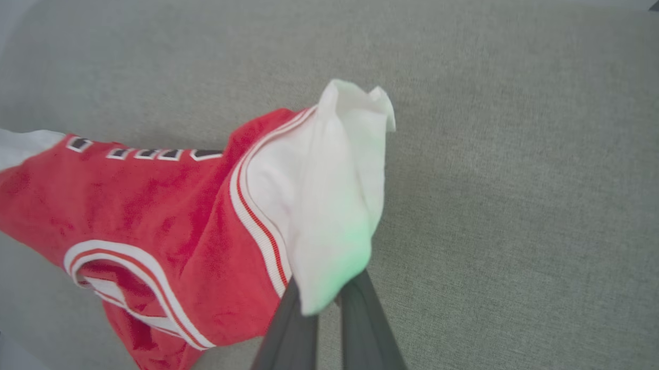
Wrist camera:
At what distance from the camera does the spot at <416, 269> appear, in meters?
0.184 m

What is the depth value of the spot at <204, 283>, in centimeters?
14.1 cm

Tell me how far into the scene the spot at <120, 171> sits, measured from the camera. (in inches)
6.9 in

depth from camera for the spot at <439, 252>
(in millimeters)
183 mm

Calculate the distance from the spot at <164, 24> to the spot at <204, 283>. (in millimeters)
297 mm

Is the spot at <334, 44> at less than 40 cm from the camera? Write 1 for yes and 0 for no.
1

